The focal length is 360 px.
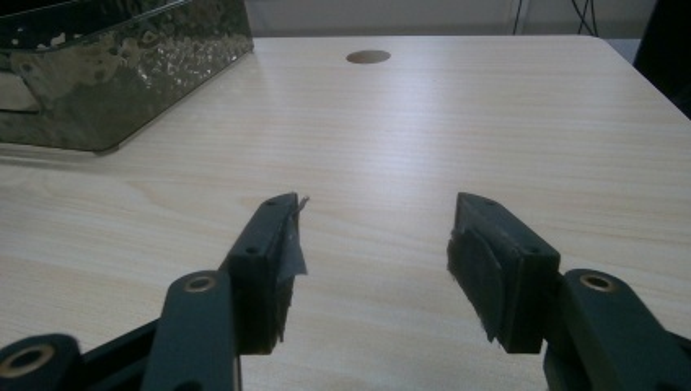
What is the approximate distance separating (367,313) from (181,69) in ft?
0.97

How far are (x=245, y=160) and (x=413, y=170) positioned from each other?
0.12 m

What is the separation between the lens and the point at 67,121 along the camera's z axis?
0.26m

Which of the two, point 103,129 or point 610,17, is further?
point 610,17

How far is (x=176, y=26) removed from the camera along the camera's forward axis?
31.6 centimetres

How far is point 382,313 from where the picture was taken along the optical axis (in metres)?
0.15

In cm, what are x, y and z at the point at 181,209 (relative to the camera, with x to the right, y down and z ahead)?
(-9.7, 0.8, 21.0)

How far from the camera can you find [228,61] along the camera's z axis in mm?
404

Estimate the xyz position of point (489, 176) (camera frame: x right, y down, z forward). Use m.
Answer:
(0.087, -0.011, 0.213)

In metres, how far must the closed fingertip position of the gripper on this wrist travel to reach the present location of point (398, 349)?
0.06

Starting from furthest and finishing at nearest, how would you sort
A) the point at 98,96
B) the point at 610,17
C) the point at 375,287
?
1. the point at 610,17
2. the point at 98,96
3. the point at 375,287

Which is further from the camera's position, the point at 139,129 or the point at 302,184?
the point at 139,129

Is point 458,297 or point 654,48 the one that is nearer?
point 458,297

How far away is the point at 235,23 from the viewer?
40.3 centimetres

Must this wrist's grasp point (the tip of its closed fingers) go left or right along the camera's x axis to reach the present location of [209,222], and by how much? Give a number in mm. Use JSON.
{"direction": "left", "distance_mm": 85}

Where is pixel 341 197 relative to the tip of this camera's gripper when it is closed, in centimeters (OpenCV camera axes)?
(-1.1, -0.5, 9.5)

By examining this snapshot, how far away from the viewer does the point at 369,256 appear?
17.2 centimetres

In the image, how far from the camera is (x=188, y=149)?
266 mm

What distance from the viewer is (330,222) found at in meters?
0.19

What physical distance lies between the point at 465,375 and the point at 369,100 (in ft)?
0.77

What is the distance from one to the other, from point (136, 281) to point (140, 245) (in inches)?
1.00

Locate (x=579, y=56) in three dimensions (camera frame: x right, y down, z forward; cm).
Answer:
(23.2, -13.8, 34.8)

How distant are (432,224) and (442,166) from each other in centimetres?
5.3

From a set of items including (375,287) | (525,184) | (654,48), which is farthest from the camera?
(654,48)

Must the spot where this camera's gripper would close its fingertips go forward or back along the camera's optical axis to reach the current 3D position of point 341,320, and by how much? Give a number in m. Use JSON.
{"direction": "forward", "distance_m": 0.034}

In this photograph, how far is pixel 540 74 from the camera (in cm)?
32.3

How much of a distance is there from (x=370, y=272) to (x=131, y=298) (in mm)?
111
